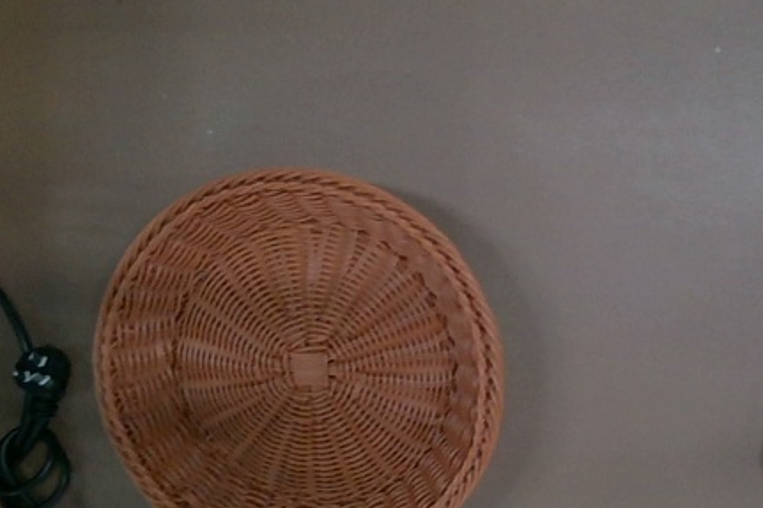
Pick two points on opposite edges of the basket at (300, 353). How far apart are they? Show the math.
Actual size ≈ 29.0 cm
Edge pixels: (96, 372), (501, 372)
Size in the image = 501 - 96 = 405 px
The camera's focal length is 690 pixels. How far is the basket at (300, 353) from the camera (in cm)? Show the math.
Distance from the camera = focal length × actual size / size in the image = 690 × 29.0 / 405 = 49.4 cm
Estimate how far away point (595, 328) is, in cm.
51.7
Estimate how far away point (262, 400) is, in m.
0.529
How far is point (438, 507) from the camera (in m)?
0.483
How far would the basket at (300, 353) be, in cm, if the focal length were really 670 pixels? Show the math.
Distance from the camera = focal length × actual size / size in the image = 670 × 29.0 / 405 = 48.0 cm
